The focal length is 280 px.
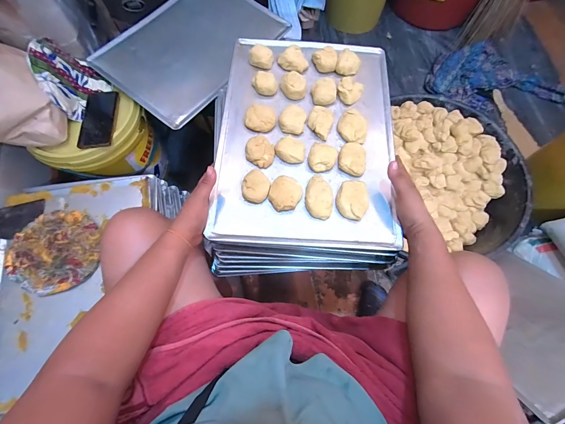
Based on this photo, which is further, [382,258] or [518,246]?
[518,246]

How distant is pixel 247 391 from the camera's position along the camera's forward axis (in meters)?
0.325

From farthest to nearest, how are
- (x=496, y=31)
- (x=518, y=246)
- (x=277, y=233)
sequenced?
(x=496, y=31) > (x=518, y=246) > (x=277, y=233)

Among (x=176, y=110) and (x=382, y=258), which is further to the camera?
(x=176, y=110)

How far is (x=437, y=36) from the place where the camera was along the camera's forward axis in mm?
1210

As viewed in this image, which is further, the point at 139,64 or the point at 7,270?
the point at 139,64

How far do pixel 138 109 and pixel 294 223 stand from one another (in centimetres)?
53.5

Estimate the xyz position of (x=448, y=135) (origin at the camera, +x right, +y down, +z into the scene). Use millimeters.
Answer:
(529, -244, 878)

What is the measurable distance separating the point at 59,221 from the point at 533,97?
1.690 metres

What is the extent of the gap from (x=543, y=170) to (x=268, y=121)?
36.53 inches

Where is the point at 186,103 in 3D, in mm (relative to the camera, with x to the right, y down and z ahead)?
(-243, -274, 696)

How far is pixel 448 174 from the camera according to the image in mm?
877

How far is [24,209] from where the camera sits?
66.6cm

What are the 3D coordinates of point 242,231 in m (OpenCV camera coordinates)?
(-0.067, 0.033, 0.462)

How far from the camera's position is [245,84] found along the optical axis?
571 millimetres

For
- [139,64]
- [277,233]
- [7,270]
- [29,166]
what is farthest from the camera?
[29,166]

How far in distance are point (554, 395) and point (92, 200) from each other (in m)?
1.103

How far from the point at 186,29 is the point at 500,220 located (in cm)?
106.3

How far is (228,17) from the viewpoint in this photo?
2.489 feet

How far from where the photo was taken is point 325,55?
0.573 m

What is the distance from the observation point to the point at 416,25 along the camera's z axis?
4.035ft

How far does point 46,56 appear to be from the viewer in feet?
2.056

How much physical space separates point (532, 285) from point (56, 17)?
4.156ft
